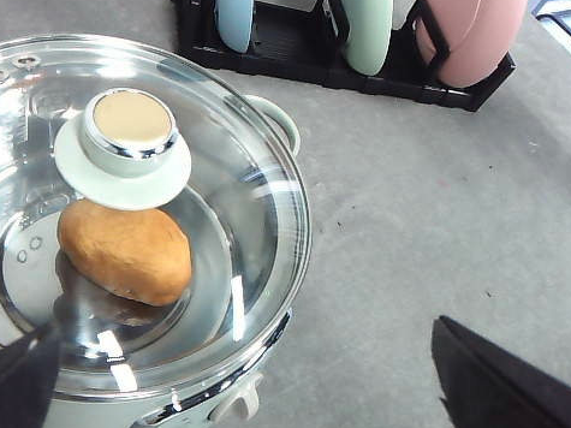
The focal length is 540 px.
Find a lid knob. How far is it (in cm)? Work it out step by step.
Pixel: (132, 131)
Edges: (85, 110), (168, 201)
Size in pixels = sqrt((168 - 85)**2 + (201 - 110)**2) = 123 px
Physical size ~ 6.1 cm
Distance = focal length * physical size / size in pixels = 540 * 6.1 / 123 = 26.8 cm
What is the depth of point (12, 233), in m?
0.396
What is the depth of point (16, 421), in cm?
10.3
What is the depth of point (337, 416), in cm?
42.9
